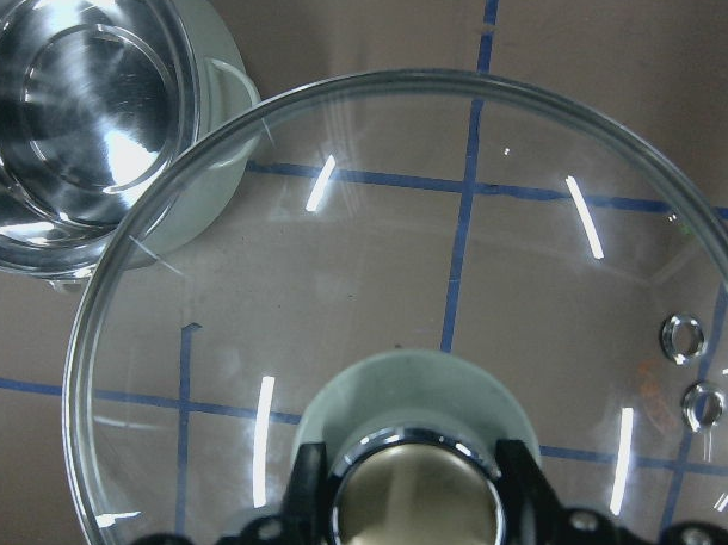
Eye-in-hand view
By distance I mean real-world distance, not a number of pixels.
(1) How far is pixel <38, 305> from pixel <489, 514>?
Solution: Approximately 53.4 centimetres
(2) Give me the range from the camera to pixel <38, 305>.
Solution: Approximately 53.8 centimetres
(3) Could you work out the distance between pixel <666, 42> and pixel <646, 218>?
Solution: Approximately 14.4 centimetres
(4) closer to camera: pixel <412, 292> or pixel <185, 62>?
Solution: Pixel <185, 62>
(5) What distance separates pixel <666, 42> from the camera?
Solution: Approximately 44.7 centimetres
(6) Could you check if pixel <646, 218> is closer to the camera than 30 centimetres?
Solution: No
